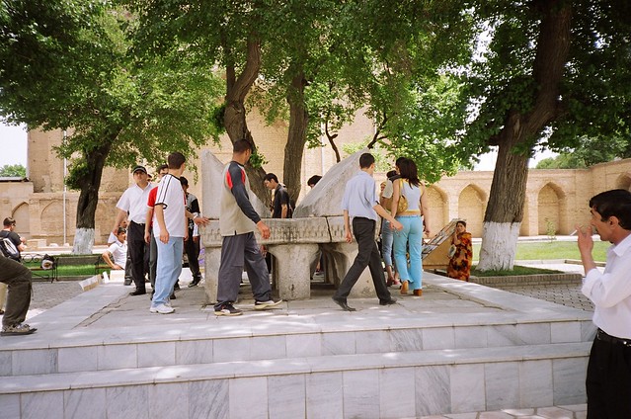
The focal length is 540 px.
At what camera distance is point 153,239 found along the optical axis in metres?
7.16

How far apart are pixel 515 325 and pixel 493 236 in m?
7.27

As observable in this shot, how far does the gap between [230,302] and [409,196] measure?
2.69m

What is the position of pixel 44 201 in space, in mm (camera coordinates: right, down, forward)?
(-17917, -556, 35969)

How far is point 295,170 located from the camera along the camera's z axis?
52.2 feet

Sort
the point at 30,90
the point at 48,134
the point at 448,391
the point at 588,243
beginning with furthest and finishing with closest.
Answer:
the point at 48,134, the point at 30,90, the point at 448,391, the point at 588,243

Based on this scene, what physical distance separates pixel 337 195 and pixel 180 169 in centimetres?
193

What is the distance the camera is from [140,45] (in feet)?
40.9

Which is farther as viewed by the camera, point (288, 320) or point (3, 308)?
point (3, 308)

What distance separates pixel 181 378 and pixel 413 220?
3855mm

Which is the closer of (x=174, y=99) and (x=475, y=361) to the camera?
(x=475, y=361)

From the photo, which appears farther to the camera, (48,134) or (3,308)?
(48,134)

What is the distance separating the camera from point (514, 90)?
1114 cm

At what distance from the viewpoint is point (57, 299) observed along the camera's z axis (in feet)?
33.6

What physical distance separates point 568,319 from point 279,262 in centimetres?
331

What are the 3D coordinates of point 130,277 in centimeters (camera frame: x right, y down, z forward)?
(-315, 115, 927)

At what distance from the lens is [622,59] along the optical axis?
10.8 m

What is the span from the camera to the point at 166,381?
402 cm

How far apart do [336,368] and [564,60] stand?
952 centimetres

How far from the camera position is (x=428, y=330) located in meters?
4.80

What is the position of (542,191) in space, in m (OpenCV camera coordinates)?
(16.33, -1.31, 39.06)

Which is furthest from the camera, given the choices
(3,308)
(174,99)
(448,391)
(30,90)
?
(174,99)

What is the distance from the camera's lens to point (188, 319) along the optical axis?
5531 mm
